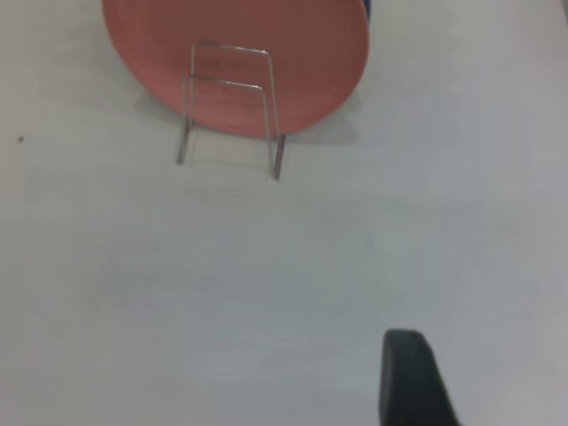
Question: Say whether point (433, 266) is located less than 1000 mm from the camera that shot this.
Answer: yes

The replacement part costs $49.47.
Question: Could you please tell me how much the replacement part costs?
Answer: $49.47

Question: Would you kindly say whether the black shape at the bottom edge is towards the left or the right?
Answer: Towards the right

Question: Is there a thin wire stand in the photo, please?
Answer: Yes, there is a thin wire stand in the photo.

Question: Less than 1000 mm between the lens and point (172, 237)?
Answer: yes

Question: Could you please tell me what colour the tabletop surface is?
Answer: The surface is a pale greyish white.

Question: What's the depth to the rack at (281, 156) in millimetres? A rough figure will do.
Answer: Approximately 522 mm.

Question: Point (97, 368) — depth in millimetres? A rough figure will do.
Answer: Close to 421 mm.

